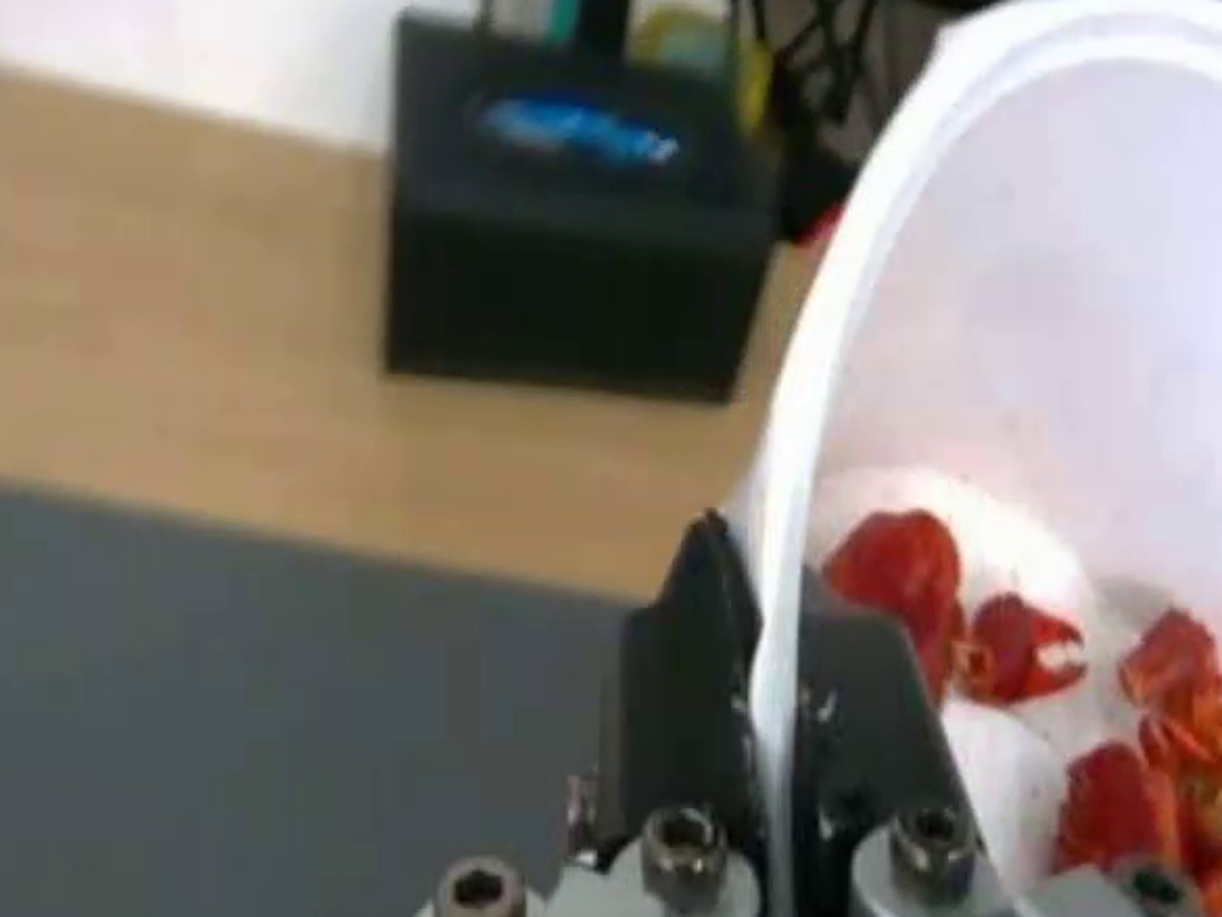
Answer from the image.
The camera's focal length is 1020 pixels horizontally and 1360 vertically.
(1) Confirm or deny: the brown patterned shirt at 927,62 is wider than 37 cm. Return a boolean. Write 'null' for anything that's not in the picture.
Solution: null
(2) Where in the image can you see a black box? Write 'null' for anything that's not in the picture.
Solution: 573,214
